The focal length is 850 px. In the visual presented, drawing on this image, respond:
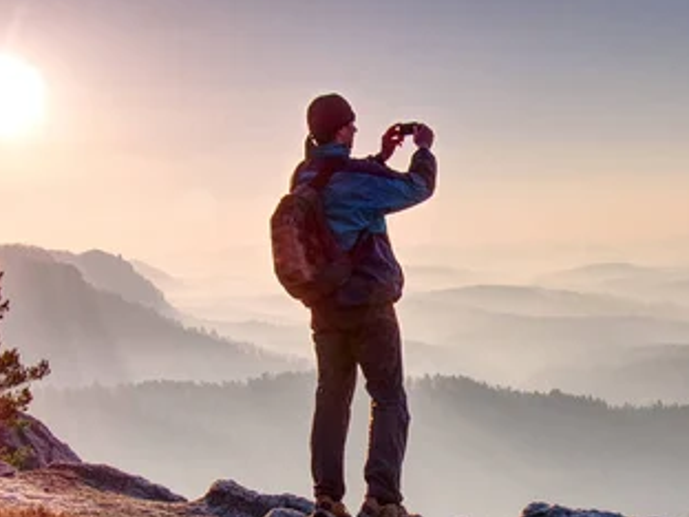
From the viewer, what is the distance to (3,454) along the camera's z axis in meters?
21.7

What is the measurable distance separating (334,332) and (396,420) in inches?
49.5

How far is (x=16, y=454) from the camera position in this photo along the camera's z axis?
844 inches

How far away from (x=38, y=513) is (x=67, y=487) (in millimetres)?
6566

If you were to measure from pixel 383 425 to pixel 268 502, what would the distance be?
4209mm

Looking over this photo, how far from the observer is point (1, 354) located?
26.9 meters

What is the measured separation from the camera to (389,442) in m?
9.69

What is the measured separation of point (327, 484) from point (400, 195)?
140 inches

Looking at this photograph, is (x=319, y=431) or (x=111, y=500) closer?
(x=319, y=431)

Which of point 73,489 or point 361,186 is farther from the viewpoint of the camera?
point 73,489

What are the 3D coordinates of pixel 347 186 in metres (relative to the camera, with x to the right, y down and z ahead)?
(0.05, -0.78, 9.54)

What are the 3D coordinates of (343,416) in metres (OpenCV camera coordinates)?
(-0.01, 1.85, 9.94)

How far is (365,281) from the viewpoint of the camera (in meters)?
9.58

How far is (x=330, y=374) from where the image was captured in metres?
9.97

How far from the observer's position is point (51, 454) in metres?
25.7

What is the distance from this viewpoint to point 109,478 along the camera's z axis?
1568 centimetres

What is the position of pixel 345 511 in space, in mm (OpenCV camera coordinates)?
(16, 3004, 9989)

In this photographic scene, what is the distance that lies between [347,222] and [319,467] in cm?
297

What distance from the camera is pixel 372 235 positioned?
9.76 m

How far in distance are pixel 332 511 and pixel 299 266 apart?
116 inches

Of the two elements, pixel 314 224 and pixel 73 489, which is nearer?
pixel 314 224
